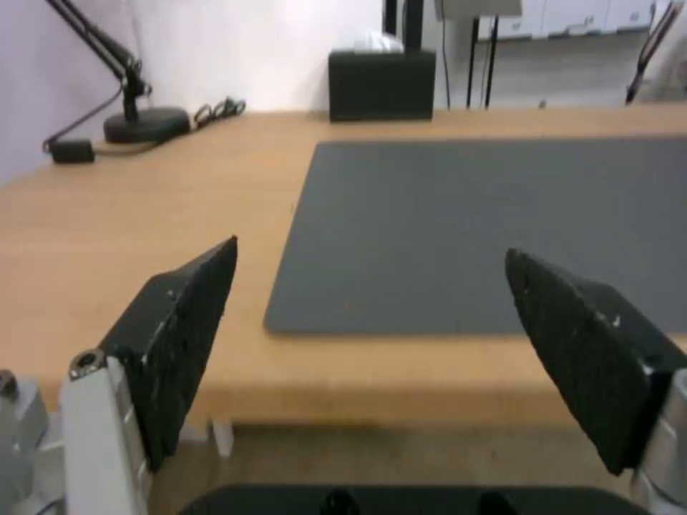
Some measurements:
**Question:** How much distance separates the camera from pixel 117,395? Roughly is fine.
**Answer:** Somewhere near 7 cm.

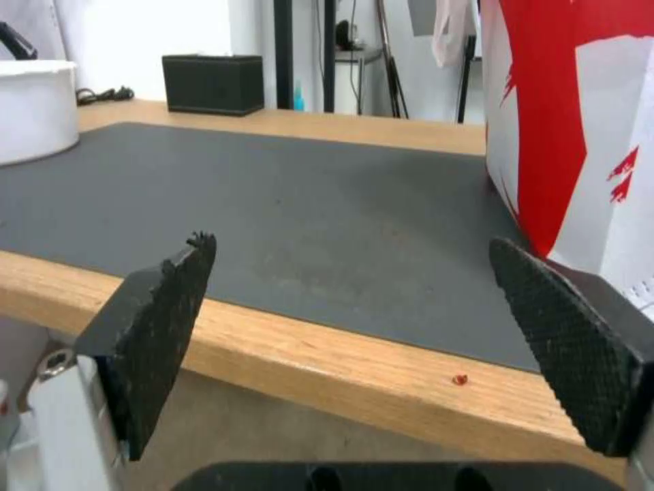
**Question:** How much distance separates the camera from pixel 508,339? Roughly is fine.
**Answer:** Somewhere near 22 cm.

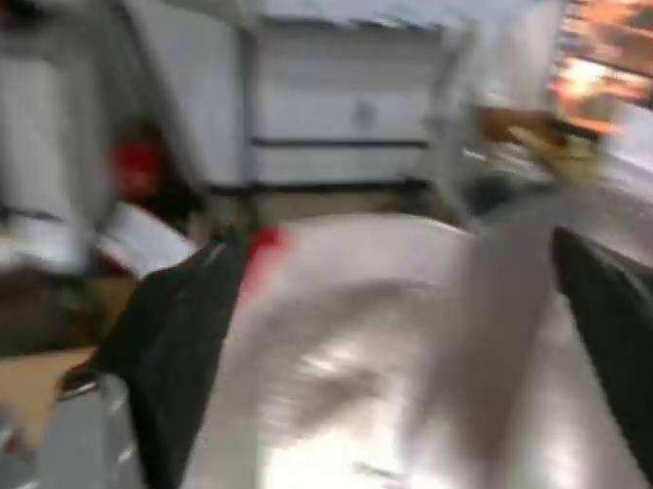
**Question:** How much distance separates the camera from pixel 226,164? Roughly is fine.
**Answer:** Somewhere near 280 cm.

